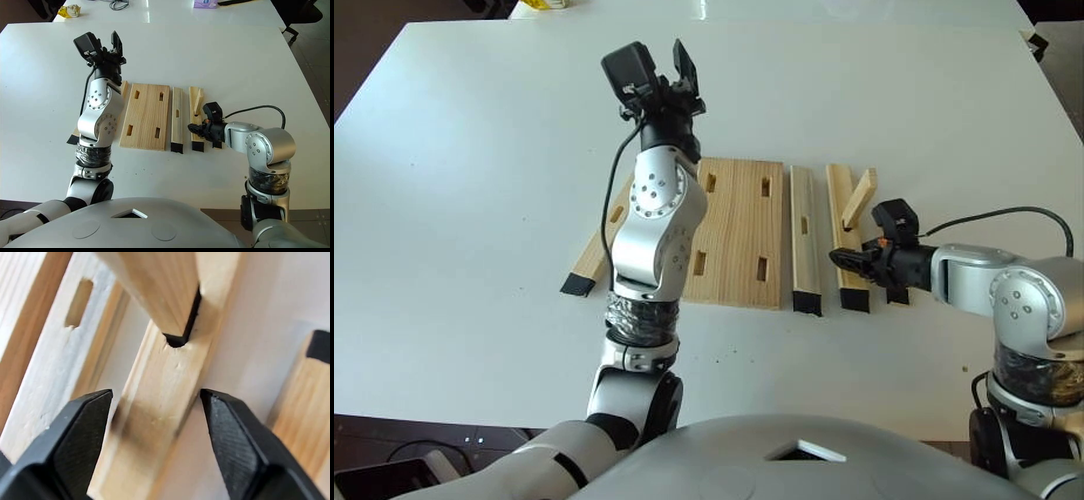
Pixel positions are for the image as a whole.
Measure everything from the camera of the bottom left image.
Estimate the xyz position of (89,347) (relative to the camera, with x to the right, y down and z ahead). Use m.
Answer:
(-0.047, -0.025, 0.105)

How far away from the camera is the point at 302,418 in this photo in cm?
8.0

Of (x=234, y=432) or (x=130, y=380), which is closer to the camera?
(x=234, y=432)

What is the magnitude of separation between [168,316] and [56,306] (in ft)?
0.32

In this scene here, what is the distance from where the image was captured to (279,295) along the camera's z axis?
0.322 feet

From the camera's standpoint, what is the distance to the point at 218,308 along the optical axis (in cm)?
8.8

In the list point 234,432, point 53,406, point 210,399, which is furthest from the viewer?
point 53,406

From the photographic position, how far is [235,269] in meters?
0.09

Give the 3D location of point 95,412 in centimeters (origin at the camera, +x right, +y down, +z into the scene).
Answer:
(-3.3, 1.4, 8.1)

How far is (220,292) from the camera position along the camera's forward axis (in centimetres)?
8.8

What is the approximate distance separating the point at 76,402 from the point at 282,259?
0.493 feet

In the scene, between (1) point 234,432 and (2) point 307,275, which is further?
(2) point 307,275

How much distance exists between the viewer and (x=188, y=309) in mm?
77

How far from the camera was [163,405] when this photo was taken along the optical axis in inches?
3.51

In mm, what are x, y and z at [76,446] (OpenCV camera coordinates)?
(-33, 24, 62)

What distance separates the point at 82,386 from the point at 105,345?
0.108 feet

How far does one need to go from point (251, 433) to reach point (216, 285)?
80 mm

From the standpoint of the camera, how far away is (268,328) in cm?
9.7

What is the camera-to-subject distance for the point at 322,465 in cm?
7.7

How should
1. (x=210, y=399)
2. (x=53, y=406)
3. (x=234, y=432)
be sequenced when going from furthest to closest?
(x=53, y=406)
(x=210, y=399)
(x=234, y=432)

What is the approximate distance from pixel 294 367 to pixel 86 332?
0.423 ft

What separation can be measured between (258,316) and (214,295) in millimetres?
33
